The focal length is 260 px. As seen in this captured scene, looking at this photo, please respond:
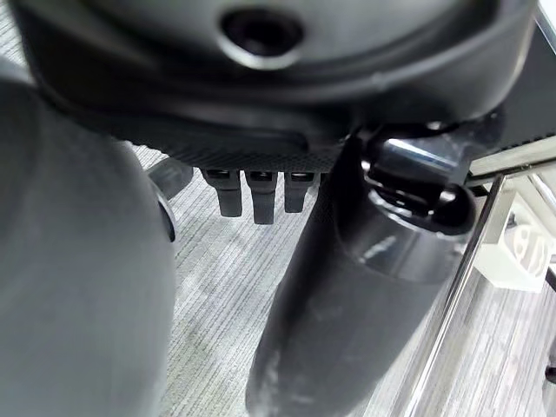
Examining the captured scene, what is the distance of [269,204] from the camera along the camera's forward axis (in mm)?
156

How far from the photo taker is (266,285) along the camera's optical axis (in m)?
0.63

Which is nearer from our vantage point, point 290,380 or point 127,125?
point 127,125

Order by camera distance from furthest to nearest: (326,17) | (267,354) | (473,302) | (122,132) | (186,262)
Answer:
(473,302) > (186,262) > (267,354) > (122,132) > (326,17)

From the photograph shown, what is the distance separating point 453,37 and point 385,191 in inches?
1.17

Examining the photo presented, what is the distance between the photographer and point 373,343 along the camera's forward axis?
7.1 cm

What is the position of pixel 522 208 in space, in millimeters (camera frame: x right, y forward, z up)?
(725, 821, 33)

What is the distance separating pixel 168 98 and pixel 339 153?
4.0 cm

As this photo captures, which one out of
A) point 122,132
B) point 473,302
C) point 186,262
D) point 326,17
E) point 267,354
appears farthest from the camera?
point 473,302

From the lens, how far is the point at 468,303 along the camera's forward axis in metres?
0.87

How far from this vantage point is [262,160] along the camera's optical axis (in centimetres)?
7.5

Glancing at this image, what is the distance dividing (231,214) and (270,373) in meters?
0.09

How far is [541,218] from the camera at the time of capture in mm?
827

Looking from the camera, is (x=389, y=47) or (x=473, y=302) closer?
(x=389, y=47)

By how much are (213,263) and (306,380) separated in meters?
0.54

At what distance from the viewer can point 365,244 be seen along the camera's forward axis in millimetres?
61

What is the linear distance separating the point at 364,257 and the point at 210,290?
57.6 cm

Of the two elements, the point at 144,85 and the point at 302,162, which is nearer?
the point at 144,85

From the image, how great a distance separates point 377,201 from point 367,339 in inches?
1.51

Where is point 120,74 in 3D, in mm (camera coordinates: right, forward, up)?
(-33, 52, 28)

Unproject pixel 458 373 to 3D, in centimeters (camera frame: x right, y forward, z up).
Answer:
(53.1, 83.2, -48.9)

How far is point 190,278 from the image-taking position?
569mm

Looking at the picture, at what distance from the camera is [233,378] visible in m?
0.59
